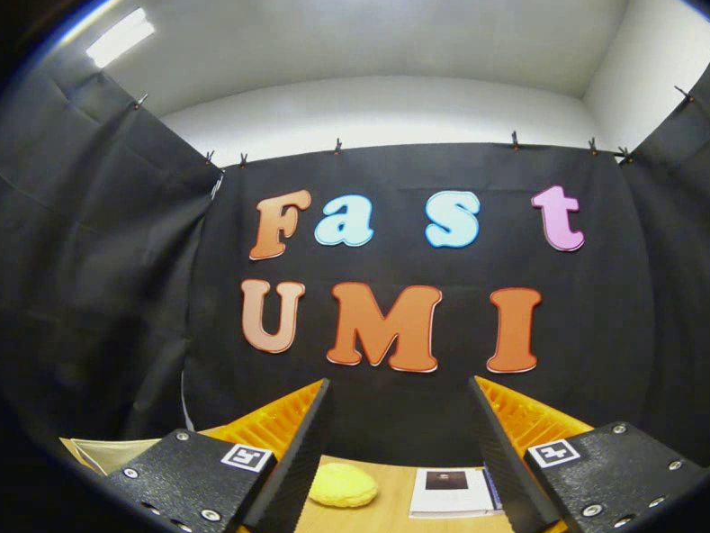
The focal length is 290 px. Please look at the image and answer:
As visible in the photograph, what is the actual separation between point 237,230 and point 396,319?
900mm

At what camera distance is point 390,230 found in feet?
3.50

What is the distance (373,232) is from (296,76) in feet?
8.48

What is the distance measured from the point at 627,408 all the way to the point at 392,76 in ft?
10.95

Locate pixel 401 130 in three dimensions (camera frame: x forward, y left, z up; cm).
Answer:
(211.4, -33.8, 125.3)

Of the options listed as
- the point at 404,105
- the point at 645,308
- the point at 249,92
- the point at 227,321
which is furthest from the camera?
the point at 249,92

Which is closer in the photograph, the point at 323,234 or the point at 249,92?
the point at 323,234

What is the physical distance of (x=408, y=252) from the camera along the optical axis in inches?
39.96

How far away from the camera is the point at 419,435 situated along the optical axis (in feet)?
2.60

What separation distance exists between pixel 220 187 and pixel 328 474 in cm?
159.7

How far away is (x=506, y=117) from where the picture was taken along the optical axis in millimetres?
2011

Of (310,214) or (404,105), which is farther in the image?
(404,105)

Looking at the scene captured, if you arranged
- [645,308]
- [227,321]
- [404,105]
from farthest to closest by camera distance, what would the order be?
1. [404,105]
2. [227,321]
3. [645,308]

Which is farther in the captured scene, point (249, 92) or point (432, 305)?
point (249, 92)

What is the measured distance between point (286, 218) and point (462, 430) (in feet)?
3.80

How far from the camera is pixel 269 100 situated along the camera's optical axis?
2552 millimetres

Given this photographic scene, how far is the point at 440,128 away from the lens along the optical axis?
2.06m

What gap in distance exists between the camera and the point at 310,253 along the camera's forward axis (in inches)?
45.46

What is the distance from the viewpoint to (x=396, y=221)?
3.512ft

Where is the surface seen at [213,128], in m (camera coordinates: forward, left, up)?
(2.601, 1.595, 1.660)

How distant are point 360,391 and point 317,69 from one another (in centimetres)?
309.8

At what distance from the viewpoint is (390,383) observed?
887mm

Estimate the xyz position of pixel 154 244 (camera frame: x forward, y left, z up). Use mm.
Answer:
(1108, 916, 104)
